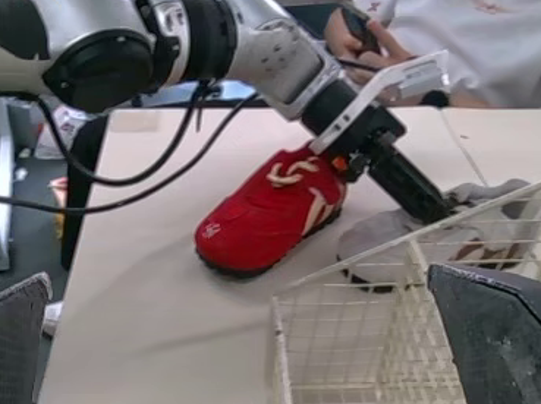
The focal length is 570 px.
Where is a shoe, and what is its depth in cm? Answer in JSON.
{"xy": [295, 195], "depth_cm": 46.2}
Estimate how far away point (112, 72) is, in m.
0.338
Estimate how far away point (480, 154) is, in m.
0.587
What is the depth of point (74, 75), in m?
0.330
